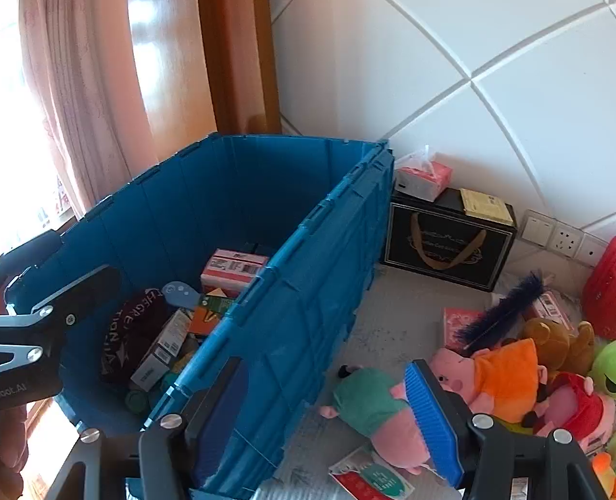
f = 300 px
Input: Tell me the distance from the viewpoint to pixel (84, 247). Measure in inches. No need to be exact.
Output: 15 inches
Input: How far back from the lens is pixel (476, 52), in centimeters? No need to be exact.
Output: 40 centimeters
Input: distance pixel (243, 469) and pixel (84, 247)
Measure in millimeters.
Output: 409 millimeters
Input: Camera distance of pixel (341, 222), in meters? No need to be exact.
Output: 0.30 meters
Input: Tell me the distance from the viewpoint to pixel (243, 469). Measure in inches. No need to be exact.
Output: 8 inches
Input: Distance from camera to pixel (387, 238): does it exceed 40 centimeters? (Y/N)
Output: Y
